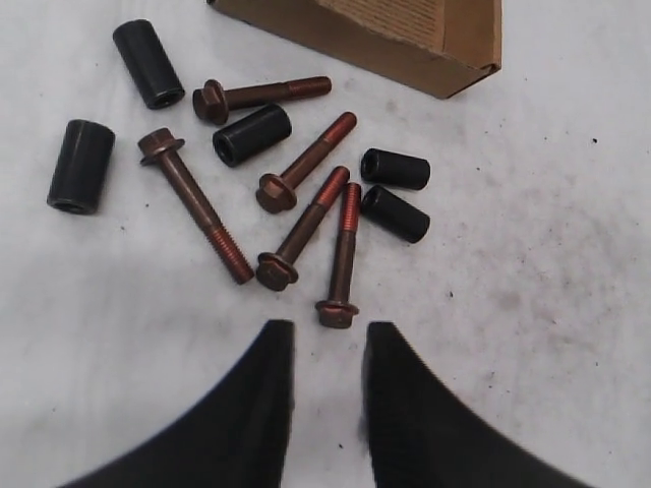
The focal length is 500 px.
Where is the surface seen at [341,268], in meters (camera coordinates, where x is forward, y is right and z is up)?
(0.235, 0.007, -0.022)

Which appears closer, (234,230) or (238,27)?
(234,230)

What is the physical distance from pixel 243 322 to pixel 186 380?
32 mm

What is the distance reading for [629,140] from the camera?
38.1 centimetres

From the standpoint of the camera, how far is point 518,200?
1.026 feet

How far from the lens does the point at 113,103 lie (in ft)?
0.701

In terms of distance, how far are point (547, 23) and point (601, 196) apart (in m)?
0.132

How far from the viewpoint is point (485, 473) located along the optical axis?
62 mm

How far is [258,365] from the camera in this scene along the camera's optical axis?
9.2cm

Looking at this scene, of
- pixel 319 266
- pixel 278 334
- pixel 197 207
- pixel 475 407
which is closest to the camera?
pixel 278 334

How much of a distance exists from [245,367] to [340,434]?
0.503 ft

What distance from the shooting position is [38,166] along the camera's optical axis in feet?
0.641

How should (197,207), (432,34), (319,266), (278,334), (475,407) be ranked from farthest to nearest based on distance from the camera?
(432,34), (475,407), (319,266), (197,207), (278,334)

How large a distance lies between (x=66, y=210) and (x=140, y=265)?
3.4cm

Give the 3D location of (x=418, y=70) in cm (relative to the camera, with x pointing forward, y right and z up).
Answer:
(27.5, 5.0, 8.3)

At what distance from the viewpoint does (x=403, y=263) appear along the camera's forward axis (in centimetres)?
26.3

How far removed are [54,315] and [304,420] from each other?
110mm

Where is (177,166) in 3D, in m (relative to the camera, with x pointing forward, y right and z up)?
(0.208, -0.062, 0.023)

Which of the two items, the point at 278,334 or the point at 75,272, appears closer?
the point at 278,334

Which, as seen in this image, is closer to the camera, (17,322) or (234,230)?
(17,322)

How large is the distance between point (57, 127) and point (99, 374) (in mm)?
98

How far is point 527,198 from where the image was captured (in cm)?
31.7

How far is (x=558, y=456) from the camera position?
281mm
